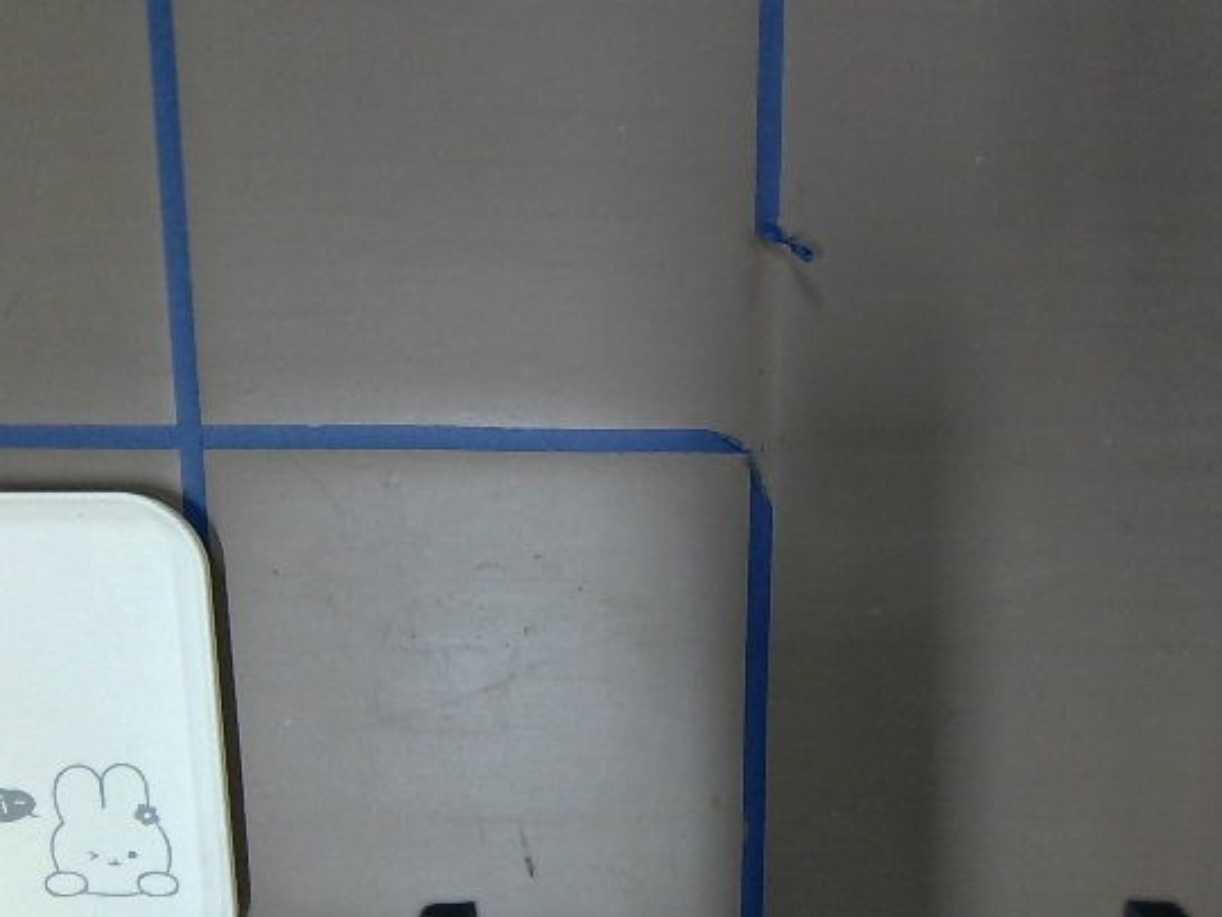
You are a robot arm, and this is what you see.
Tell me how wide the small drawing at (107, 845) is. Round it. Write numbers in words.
two inches
